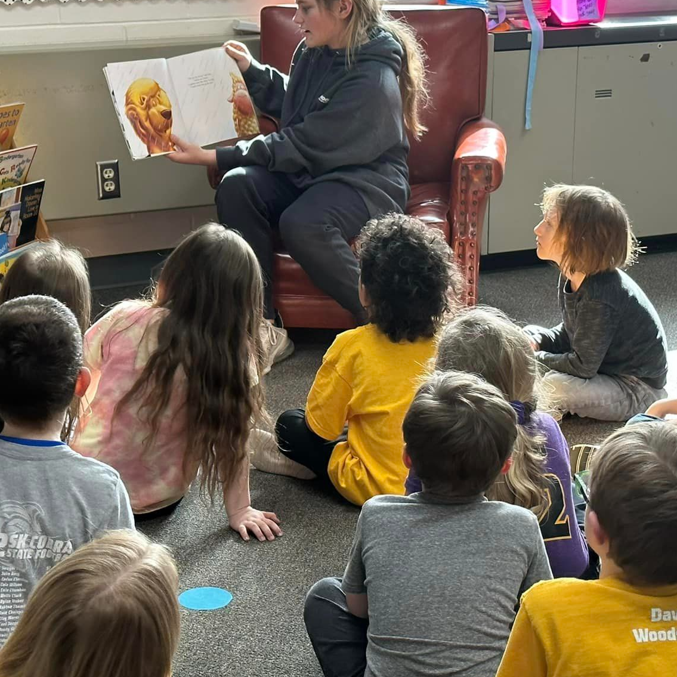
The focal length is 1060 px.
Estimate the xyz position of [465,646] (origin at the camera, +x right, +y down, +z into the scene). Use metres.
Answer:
(0.18, 0.43, 1.46)

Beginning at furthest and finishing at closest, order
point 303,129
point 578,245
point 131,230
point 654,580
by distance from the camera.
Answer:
point 131,230 → point 303,129 → point 578,245 → point 654,580

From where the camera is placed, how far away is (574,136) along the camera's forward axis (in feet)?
13.0

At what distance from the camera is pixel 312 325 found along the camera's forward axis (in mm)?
3224

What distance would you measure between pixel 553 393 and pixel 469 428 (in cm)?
126

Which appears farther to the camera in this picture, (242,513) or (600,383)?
(600,383)

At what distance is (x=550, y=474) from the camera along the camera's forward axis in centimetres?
182

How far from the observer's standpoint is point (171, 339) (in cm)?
213

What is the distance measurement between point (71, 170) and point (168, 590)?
2.87m

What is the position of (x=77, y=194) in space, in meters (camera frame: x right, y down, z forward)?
(-0.92, -0.51, 3.71)

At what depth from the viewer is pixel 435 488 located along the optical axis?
151 cm

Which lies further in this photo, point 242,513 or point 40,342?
point 242,513

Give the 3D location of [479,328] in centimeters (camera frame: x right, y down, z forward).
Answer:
(25, -2, 185)

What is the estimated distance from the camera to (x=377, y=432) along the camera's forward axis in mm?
2270

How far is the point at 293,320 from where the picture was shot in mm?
3220

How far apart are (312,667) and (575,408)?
4.02ft

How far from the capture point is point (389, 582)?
148 cm

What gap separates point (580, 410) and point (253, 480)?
90 centimetres

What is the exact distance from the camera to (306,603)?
1791mm

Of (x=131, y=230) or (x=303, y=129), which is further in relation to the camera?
(x=131, y=230)

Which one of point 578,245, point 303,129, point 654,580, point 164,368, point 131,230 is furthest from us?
point 131,230

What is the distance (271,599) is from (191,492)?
498 mm

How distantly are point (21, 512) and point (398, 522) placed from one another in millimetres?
521
